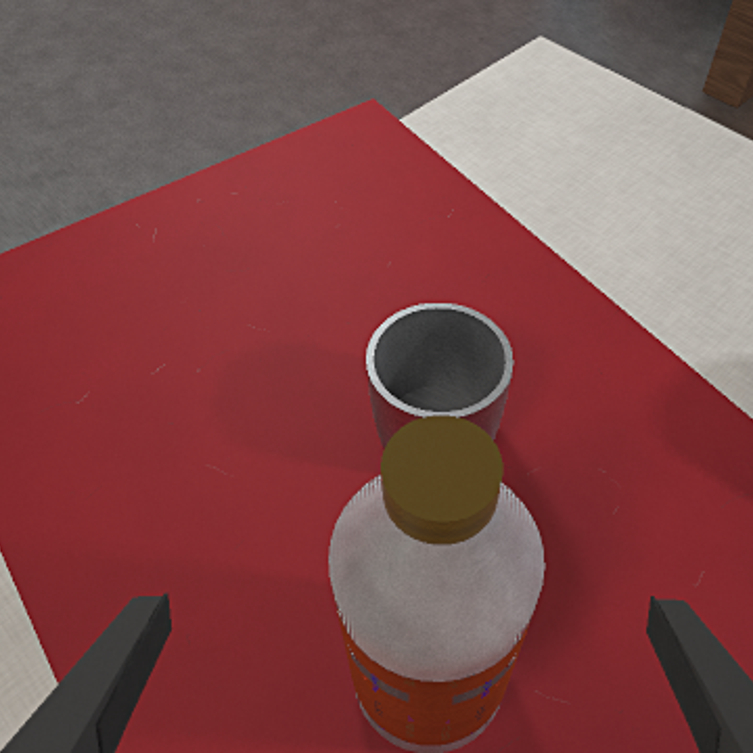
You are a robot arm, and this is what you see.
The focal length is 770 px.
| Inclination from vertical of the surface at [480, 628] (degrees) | 29 deg |
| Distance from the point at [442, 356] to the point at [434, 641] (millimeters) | 205 millimeters |
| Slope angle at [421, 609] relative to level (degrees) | 61 deg |
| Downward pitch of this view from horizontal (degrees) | 53 deg |
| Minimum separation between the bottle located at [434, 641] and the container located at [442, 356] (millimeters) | 56 millimeters |
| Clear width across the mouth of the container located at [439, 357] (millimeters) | 60 millimeters |
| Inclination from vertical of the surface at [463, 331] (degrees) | 1 deg |
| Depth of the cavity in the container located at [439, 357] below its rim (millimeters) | 59 millimeters |
